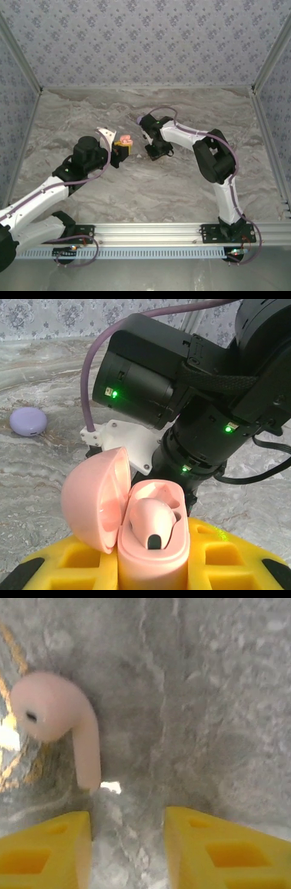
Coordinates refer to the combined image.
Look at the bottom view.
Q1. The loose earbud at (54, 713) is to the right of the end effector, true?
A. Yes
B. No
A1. B

